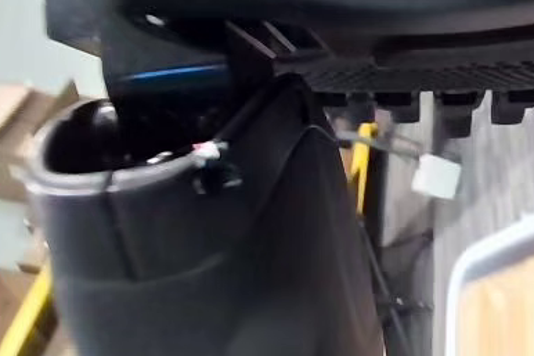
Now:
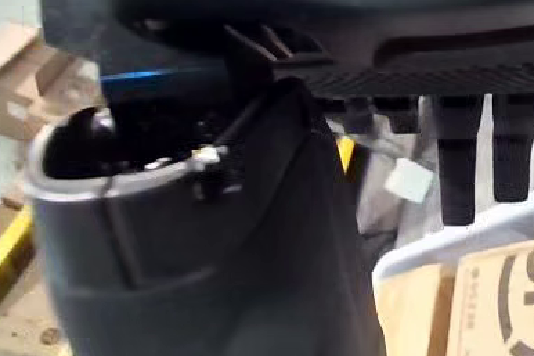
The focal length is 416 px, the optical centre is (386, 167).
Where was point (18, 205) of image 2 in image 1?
[37, 269]
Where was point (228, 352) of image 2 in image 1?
on the gripper
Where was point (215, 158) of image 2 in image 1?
moved
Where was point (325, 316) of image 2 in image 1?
on the gripper
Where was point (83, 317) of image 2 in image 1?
on the gripper
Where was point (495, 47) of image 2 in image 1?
on the gripper
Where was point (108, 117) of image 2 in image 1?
on the gripper
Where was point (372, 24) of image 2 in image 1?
on the gripper
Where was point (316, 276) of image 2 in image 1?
on the gripper
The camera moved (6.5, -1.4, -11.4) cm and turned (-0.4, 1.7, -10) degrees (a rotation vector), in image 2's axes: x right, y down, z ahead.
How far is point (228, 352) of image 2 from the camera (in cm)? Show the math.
Match in image 1: it moves with the camera, so can't triangulate
Estimated depth ~ 5.5 cm
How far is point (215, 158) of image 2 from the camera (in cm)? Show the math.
Match in image 1: it moved, so can't triangulate
Estimated depth ~ 4.8 cm
